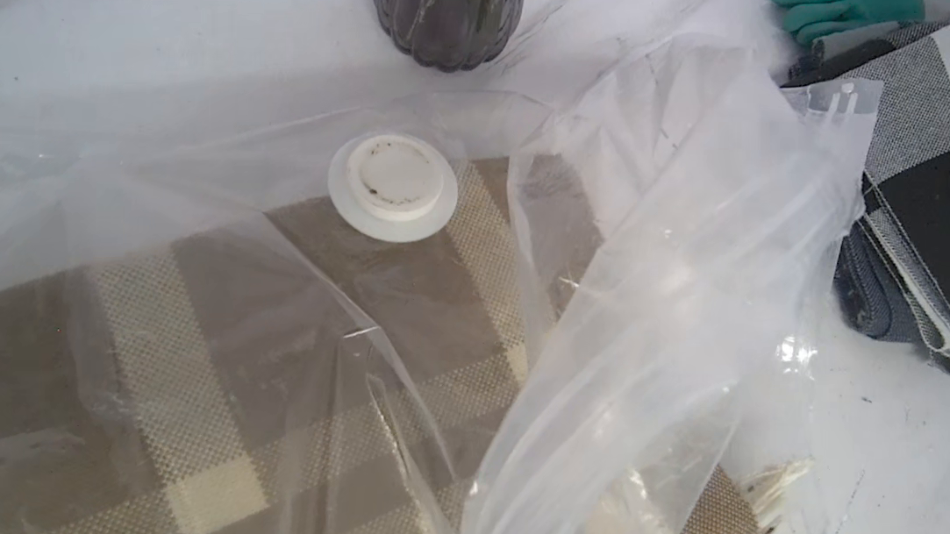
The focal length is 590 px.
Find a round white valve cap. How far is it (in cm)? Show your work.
Pixel: (393, 183)
Edges: (328, 187), (457, 187)
Apparent span = 457 - 328 = 129 px
Physical span ~ 6.2 cm
Depth = focal length * physical span / apparent span = 590 * 6.2 / 129 = 28.4 cm
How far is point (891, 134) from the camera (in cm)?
43.4
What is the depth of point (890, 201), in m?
0.420
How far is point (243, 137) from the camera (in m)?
0.360
